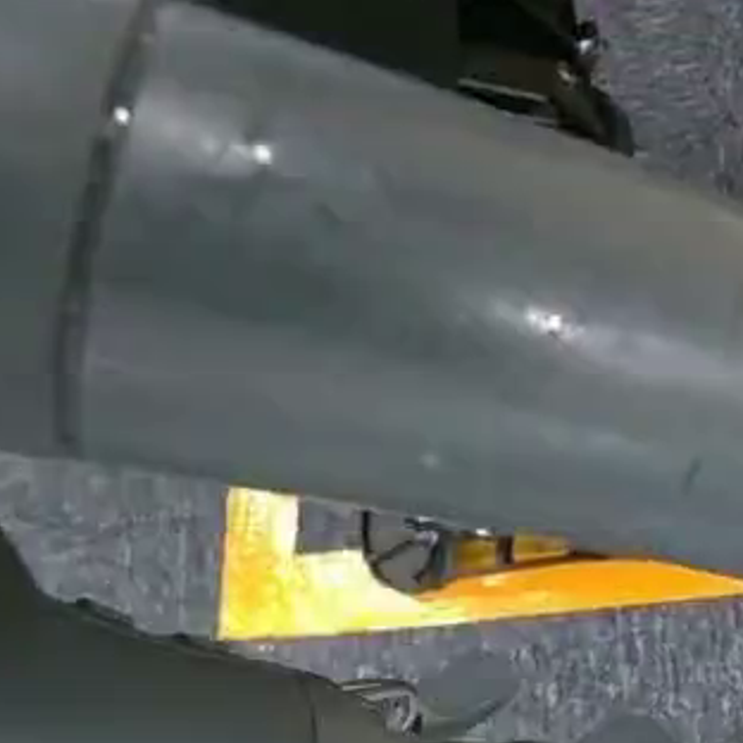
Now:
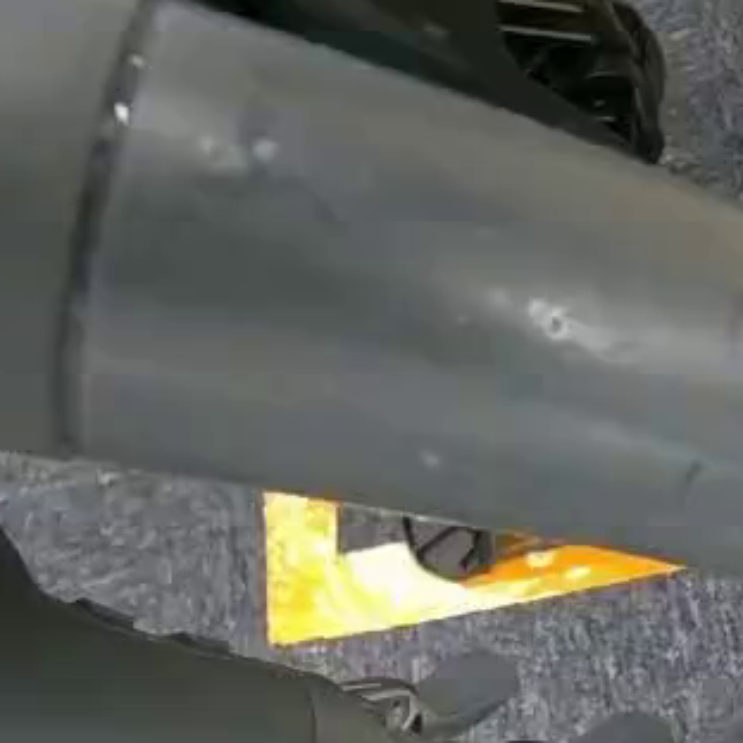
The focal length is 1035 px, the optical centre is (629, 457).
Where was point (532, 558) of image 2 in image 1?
[485, 579]
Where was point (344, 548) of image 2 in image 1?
[302, 561]
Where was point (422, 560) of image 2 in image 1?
[378, 573]
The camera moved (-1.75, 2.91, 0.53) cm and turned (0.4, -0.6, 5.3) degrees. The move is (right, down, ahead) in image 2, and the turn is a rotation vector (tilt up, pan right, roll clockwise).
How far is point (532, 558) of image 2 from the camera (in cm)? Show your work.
Match in image 1: (485, 579)
Lens distortion: small
Corrected for the turn = (485, 579) rotated by (-0.4, 0.6, -5.3) degrees = (508, 598)
Shift in y = 598 − 558 = 40 px
Pixels from centre = 598 − 457 = 141 px
Depth = (focal length × move down − pixels from centre × move ahead) / shift = (1035 × 2.91 − 141 × 0.53) / 40 = (3011.85 − 74.73) / 40 = 2937.12 / 40 = 73.4 cm
